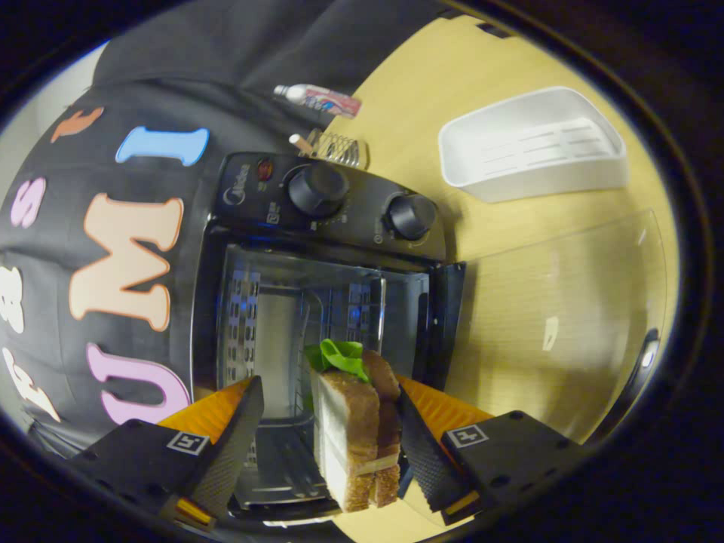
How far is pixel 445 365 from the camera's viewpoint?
0.563 feet

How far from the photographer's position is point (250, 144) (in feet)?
2.078

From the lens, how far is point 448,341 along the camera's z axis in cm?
17.5

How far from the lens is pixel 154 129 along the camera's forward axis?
18.27 inches

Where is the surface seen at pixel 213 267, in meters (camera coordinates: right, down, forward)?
(-0.078, -0.003, 0.113)

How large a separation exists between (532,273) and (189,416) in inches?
8.81

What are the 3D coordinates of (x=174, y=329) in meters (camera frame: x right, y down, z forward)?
(-0.454, 0.162, 0.464)

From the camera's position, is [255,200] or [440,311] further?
[440,311]

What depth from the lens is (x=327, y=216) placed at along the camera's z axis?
0.458 ft

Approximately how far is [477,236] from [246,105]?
95.4 cm

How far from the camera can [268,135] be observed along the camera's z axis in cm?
66.8

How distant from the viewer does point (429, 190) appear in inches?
9.98

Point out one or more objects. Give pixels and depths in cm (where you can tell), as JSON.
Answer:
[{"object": "tabletop", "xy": [431, 98]}, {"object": "square marker tag", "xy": [187, 443], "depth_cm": 4.6}, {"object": "small wire holder", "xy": [337, 149]}, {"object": "tube", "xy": [318, 98], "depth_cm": 37.8}, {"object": "sandwich", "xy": [356, 430], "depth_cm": 9.7}]

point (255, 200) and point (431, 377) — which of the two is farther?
point (431, 377)

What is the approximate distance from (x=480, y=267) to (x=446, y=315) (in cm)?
5.4

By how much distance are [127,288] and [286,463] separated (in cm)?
59.2

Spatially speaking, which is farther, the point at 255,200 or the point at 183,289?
the point at 183,289

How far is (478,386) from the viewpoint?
0.164 metres
